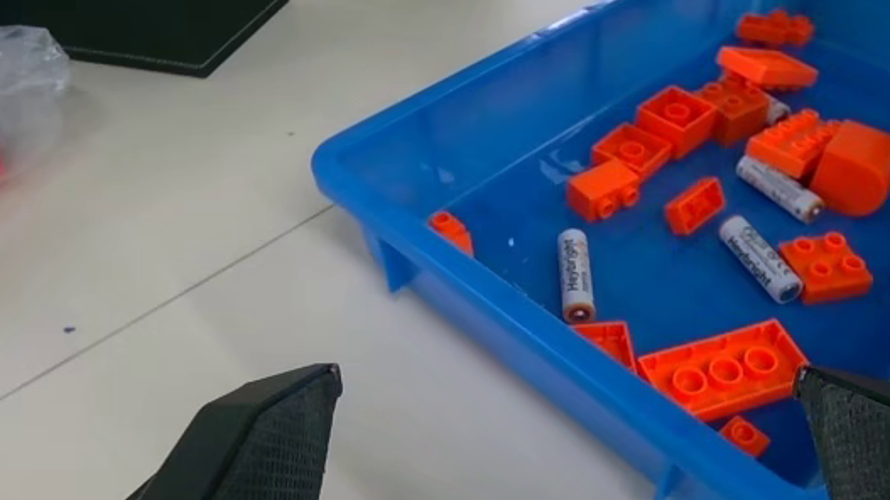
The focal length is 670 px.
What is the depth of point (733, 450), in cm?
17.4
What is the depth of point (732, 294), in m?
0.279
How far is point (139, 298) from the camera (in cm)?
29.5
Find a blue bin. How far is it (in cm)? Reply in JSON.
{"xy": [483, 147], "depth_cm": 31.5}
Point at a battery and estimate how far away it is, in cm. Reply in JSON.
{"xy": [772, 274], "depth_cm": 27.0}
